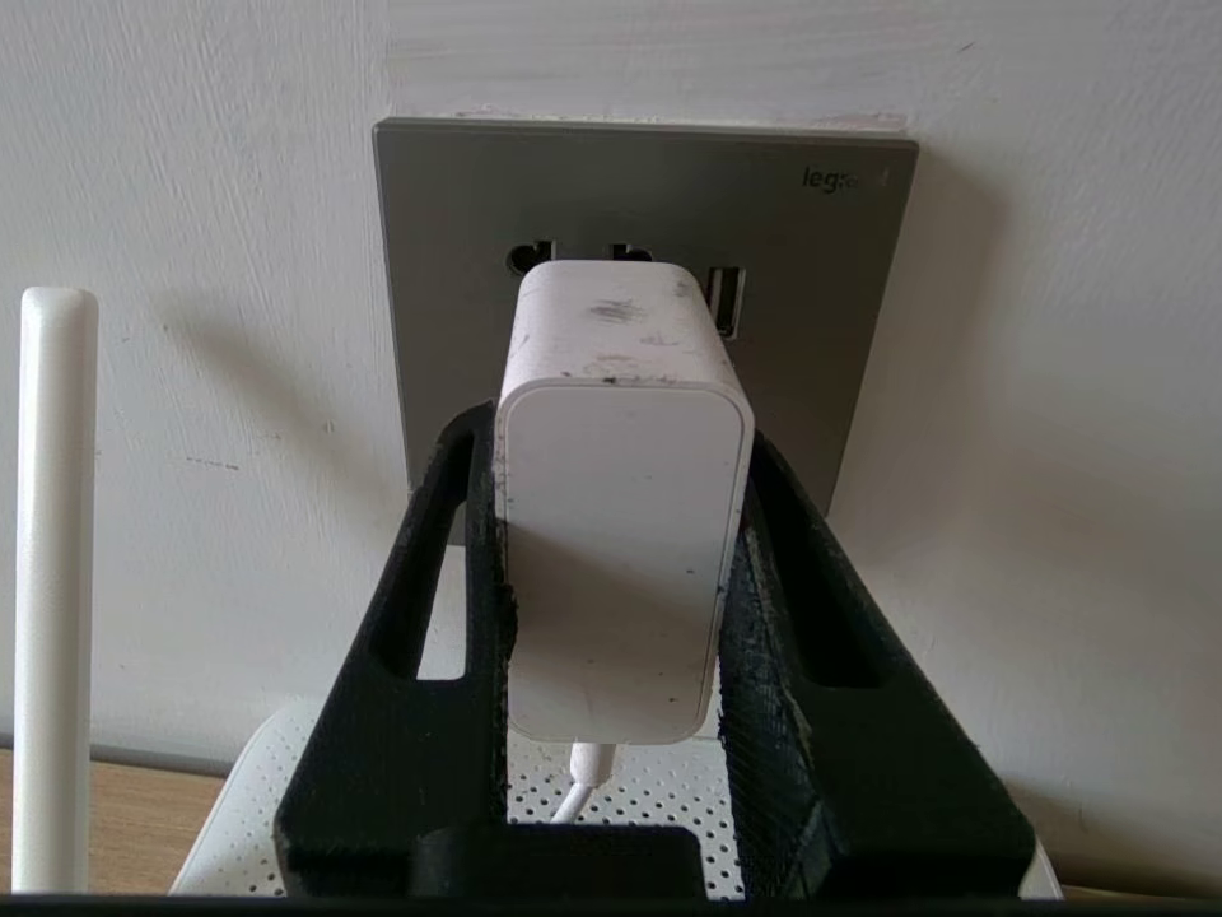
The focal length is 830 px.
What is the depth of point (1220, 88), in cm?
11.5
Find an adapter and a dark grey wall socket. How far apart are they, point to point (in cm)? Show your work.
Adapter: pixel (623, 508), depth ≈ 10.0 cm
Dark grey wall socket: pixel (646, 191), depth ≈ 12.6 cm
Difference across the image ≈ 4.8 cm
Depth difference = 12.6 − 10.0 = 2.6 cm
Total distance = √(difference across the image² + depth difference²) = √(4.8² + 2.6²) = 5.5 cm
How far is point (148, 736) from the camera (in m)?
0.240
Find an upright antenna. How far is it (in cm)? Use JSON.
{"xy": [55, 573], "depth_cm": 15.5}
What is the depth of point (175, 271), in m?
0.157
